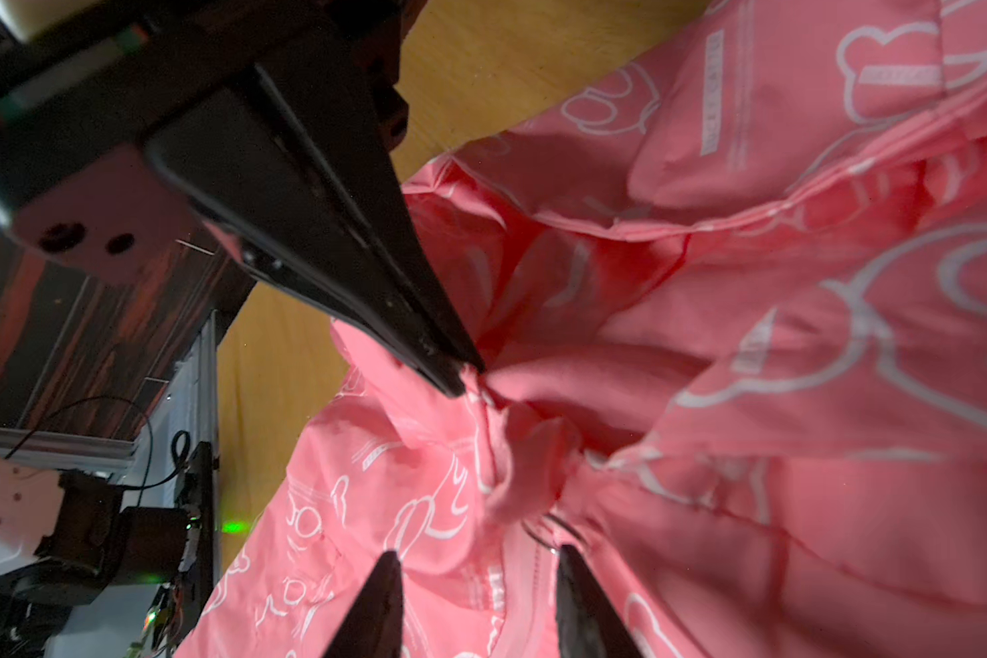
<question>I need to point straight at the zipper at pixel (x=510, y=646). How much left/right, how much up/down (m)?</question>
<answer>0.018 to the right; 0.092 down</answer>
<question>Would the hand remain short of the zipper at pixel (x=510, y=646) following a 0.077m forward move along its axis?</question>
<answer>No</answer>
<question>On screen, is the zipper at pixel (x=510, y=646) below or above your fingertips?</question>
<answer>Below</answer>
